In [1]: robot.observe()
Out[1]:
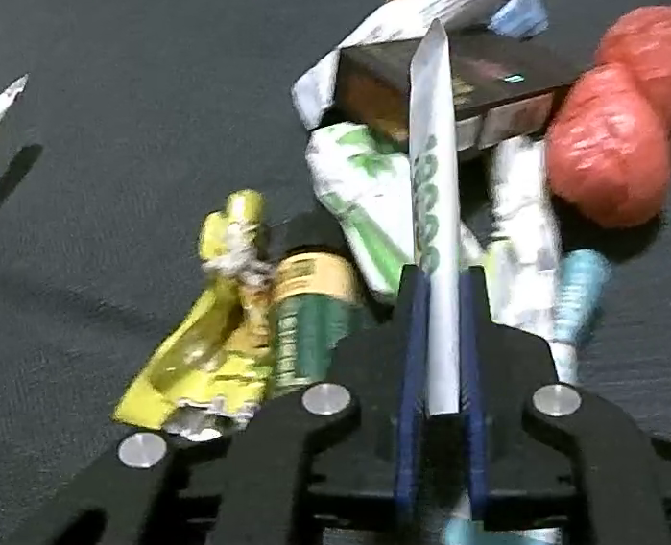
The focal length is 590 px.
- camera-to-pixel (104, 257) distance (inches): 7.8
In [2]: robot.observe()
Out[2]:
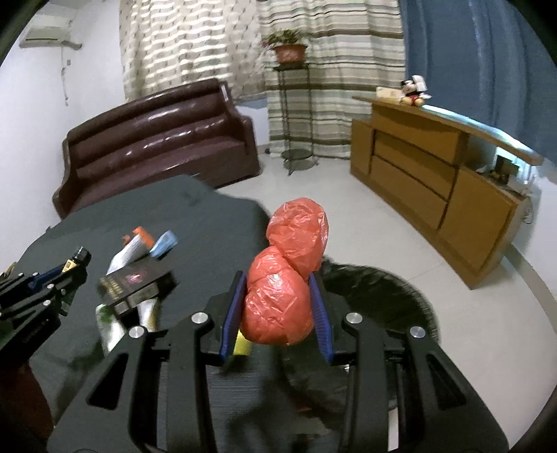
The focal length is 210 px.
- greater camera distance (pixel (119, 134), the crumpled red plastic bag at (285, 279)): pixel (119, 134)
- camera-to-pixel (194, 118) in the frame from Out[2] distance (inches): 67.1
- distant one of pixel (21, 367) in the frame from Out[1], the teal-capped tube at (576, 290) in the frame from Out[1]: pixel (21, 367) in the frame from Out[1]
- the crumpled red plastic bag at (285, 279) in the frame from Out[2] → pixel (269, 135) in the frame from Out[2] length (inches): 82.9
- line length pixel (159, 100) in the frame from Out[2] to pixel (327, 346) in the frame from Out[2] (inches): 84.3
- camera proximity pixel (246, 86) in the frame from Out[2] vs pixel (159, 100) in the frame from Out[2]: pixel (159, 100) in the frame from Out[2]
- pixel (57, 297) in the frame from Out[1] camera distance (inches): 7.4
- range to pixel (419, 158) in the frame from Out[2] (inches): 33.3
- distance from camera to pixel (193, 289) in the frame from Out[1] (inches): 7.3
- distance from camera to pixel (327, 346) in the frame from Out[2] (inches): 2.6
